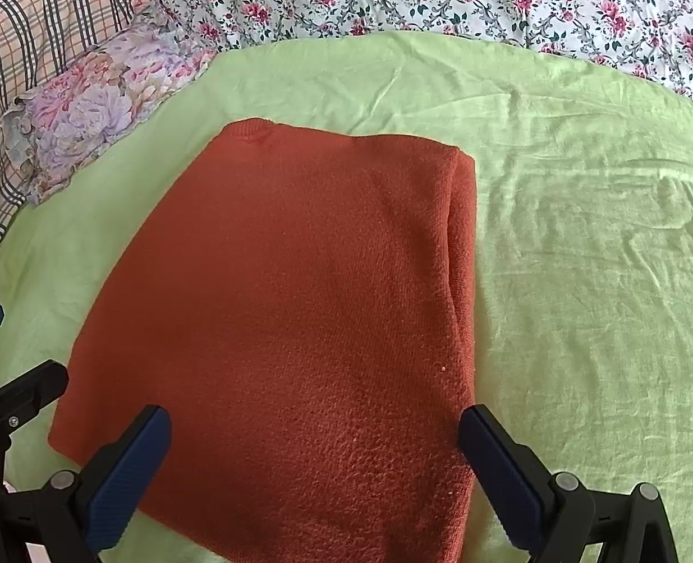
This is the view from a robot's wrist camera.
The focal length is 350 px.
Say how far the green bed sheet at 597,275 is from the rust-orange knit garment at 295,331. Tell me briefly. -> It's about 19.2 centimeters.
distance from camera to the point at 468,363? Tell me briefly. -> Roughly 13.9 centimeters.
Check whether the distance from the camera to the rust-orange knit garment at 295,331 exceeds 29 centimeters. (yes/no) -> no
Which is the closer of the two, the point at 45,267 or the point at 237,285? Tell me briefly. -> The point at 237,285, it seems.
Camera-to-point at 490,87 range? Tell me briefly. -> Looks like 33.1 centimeters.
